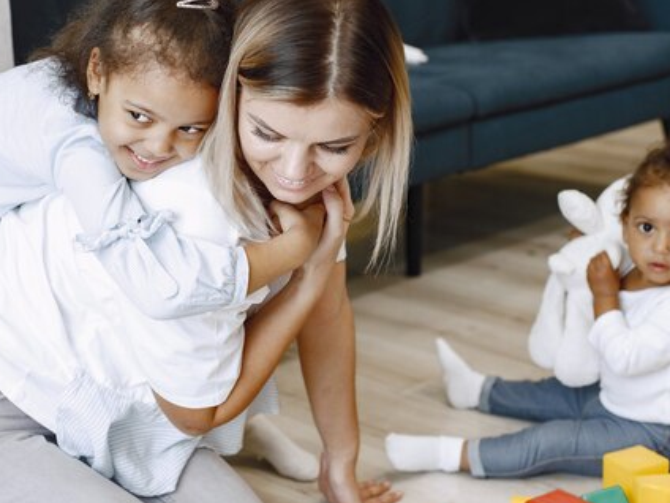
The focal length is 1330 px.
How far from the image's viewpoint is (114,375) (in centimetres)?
173

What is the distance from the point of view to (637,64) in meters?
3.71

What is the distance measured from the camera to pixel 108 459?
1755mm

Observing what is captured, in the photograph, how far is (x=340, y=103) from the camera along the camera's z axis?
1578 millimetres

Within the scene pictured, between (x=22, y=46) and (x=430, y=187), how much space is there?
1.73m

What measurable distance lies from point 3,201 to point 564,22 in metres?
2.47

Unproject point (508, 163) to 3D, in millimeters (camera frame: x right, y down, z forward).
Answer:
(592, -300, 4574)

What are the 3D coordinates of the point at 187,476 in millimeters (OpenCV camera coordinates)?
(-202, 308, 1826)

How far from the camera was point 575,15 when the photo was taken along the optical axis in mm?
3937

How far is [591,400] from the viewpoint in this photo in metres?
2.36

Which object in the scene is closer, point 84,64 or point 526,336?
point 84,64

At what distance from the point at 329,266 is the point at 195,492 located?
36 cm

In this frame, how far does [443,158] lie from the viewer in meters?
3.23

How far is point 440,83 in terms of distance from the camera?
329cm

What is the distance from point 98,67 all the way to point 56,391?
1.39 feet

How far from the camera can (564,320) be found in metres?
2.43

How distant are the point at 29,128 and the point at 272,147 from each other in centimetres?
36

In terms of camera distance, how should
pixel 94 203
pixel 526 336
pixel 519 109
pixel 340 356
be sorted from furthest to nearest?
pixel 519 109 > pixel 526 336 > pixel 340 356 > pixel 94 203

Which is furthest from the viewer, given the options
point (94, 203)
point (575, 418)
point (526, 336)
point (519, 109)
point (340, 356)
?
point (519, 109)

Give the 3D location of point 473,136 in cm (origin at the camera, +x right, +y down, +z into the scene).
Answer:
(34, -28, 332)

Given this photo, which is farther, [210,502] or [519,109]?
[519,109]

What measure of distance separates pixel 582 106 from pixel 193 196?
214cm

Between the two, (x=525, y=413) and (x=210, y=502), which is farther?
(x=525, y=413)
